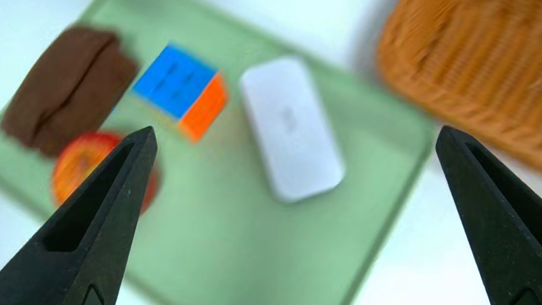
(1) Could you estimate how far the surface at (258,154) is from the camera?
Solution: 346 millimetres
(2) how far away is the surface at (59,182) from the surface at (38,18)
Solution: 238 millimetres
(3) Please compute the straight-line distance between the surface at (436,223) and the surface at (258,154).
Solution: 167 millimetres
(4) What's the range from the camera to the surface at (503,292)?
Solution: 84 millimetres
(5) how about the surface at (436,223), is it farther than 500 millimetres from the camera
True or false?
Solution: false
(6) What's the camera's distance to the surface at (102,125)?
Solution: 364 millimetres
